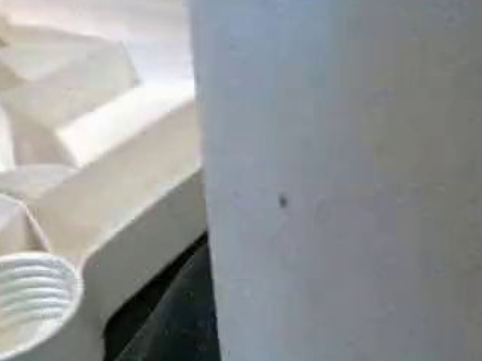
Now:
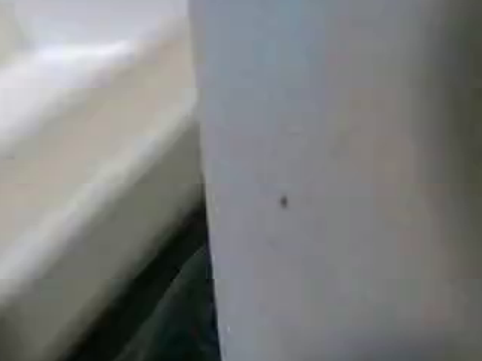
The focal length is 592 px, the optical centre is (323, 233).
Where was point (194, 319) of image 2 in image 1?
on the gripper
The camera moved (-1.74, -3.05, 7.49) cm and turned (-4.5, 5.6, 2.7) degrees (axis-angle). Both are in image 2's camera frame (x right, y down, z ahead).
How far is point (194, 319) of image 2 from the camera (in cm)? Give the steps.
Same point in image 1: it moves with the camera, so can't triangulate
Depth: about 7.6 cm
